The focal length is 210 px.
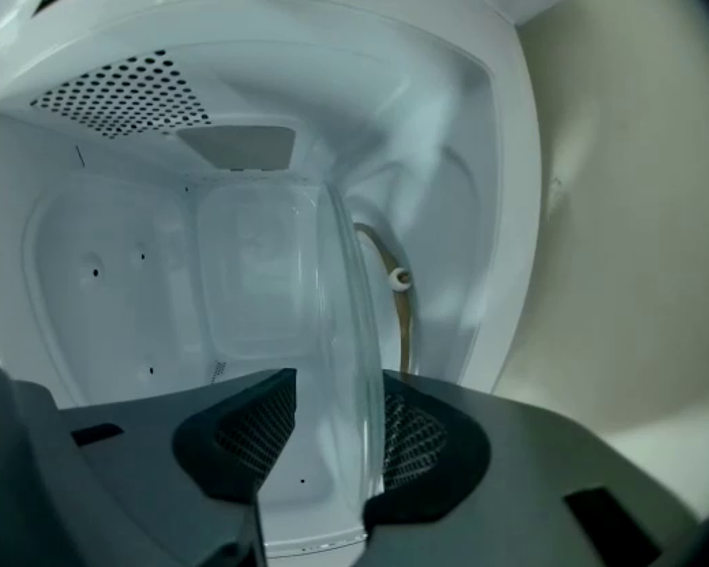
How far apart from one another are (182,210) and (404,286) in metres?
0.268

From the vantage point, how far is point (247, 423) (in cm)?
5.8

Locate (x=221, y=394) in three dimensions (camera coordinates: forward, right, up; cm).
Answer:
(5.9, -4.6, -4.0)

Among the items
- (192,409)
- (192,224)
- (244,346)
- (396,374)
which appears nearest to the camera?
(192,409)

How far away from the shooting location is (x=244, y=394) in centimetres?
6.3

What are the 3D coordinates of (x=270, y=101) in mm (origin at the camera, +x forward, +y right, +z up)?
(67, -35, 81)

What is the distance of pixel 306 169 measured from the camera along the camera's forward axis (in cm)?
18.2

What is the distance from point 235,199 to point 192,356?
230 mm

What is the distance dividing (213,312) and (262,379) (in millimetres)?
263

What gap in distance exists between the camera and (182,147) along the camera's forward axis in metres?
0.092

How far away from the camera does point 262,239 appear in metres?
0.269

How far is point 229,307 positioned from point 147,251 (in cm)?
15.1

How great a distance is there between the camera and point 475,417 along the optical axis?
0.181ft

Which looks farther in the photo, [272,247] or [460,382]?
[272,247]

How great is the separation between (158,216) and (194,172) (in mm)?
64

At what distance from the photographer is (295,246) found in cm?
29.0

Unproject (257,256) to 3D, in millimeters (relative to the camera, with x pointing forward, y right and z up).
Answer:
(274, -140, 38)

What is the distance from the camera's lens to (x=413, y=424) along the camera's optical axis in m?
0.067

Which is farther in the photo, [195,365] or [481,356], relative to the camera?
[195,365]

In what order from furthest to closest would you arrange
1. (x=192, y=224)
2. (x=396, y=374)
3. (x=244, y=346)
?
(x=244, y=346) > (x=192, y=224) > (x=396, y=374)

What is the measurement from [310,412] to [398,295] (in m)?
0.224

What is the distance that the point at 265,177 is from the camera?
0.207 m
